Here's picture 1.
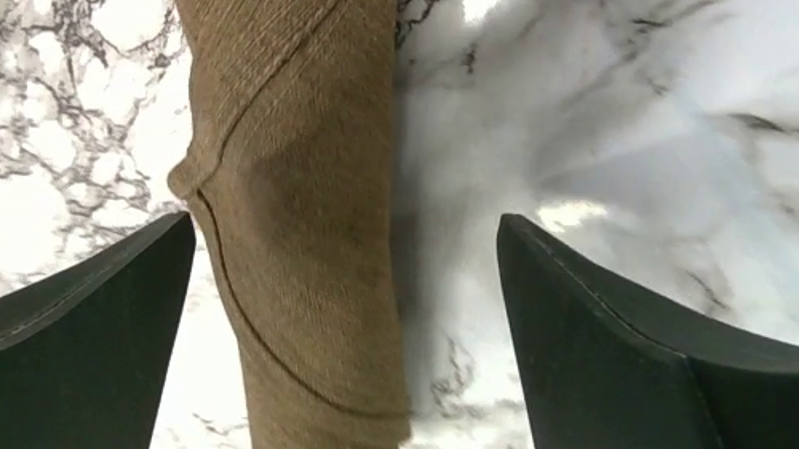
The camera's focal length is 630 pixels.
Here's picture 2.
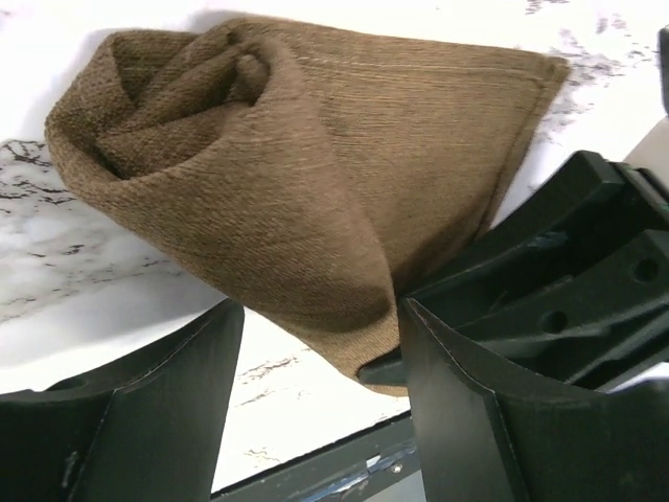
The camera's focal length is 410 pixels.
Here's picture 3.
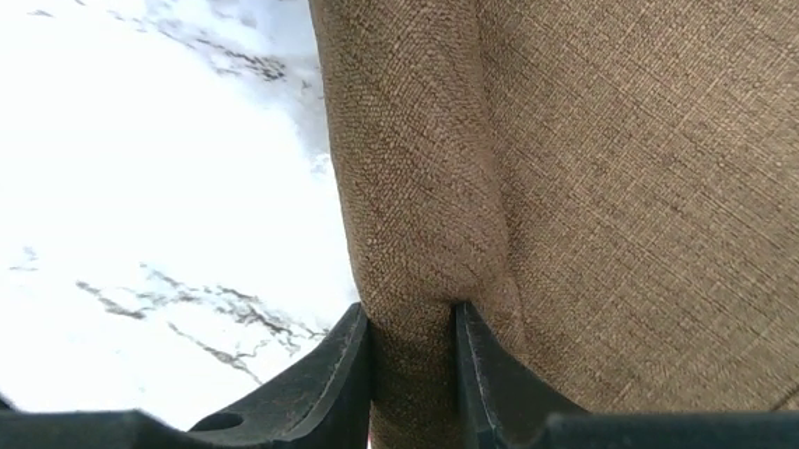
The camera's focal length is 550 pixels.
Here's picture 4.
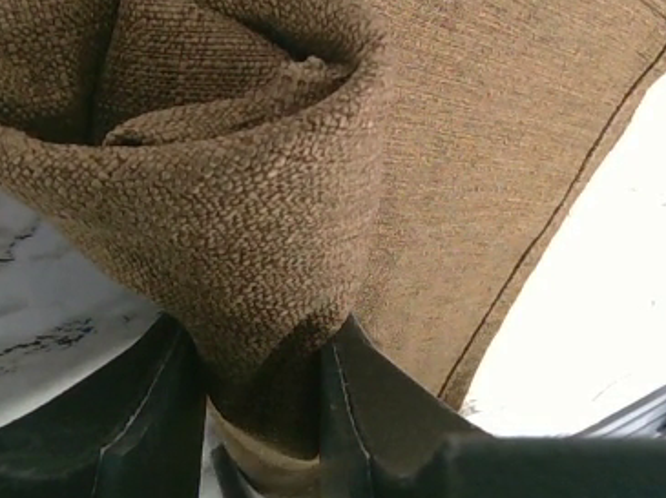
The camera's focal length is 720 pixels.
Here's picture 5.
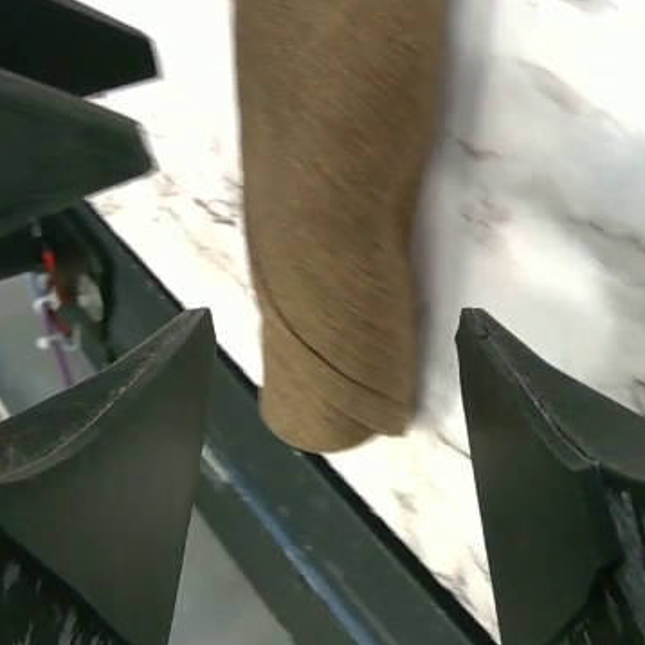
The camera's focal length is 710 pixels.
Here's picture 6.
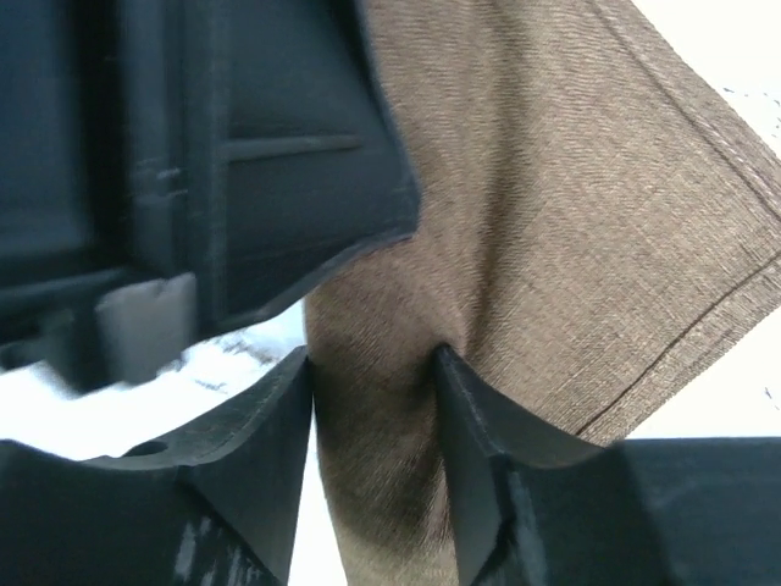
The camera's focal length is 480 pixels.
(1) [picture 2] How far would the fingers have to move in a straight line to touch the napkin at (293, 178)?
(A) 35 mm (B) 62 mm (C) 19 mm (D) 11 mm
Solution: (B)
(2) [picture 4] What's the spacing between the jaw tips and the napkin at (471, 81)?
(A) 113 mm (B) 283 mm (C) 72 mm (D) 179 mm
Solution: (C)
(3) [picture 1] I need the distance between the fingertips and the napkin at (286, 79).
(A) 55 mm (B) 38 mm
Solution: (B)
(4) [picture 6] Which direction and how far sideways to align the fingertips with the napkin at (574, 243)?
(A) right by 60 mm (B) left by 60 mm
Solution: (A)
